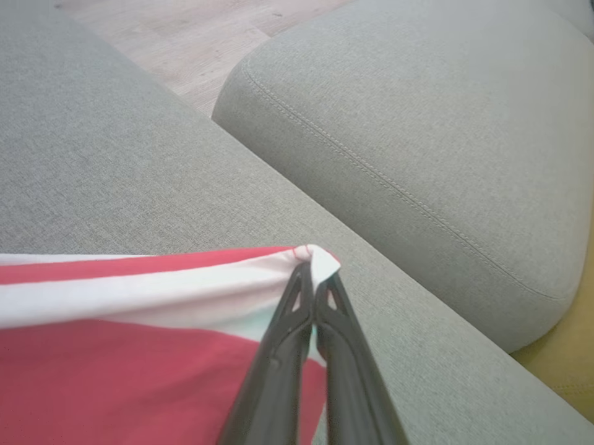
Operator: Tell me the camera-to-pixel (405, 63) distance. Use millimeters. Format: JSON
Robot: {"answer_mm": 472}
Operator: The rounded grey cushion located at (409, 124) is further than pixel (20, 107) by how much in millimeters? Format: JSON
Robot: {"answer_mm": 141}
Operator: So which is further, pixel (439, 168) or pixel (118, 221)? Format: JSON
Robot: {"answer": "pixel (439, 168)"}
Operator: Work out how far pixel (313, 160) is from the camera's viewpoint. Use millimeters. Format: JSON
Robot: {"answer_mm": 397}
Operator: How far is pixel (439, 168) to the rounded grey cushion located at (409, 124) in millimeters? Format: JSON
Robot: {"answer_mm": 71}
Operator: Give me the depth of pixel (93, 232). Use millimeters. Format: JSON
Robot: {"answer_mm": 206}
